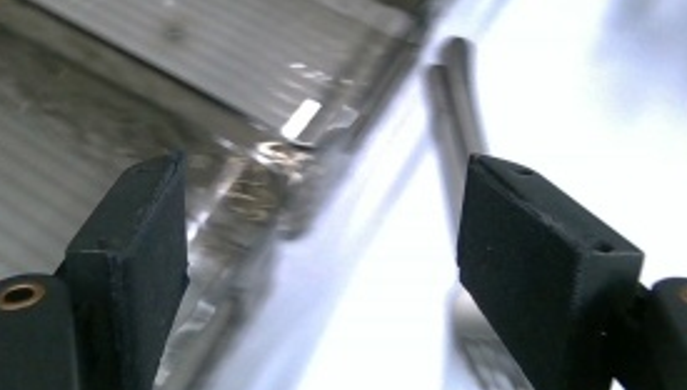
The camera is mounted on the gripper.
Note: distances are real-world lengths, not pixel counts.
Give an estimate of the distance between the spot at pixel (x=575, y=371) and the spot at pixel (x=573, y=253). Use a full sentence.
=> The distance of the spot at pixel (x=575, y=371) from the spot at pixel (x=573, y=253) is about 1.6 centimeters.
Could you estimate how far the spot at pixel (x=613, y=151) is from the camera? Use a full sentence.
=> In camera coordinates, the spot at pixel (x=613, y=151) has a depth of 30.7 centimeters.
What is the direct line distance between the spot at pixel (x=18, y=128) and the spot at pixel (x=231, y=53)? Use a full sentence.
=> Measured point to point, the spot at pixel (x=18, y=128) and the spot at pixel (x=231, y=53) are 12.0 centimeters apart.
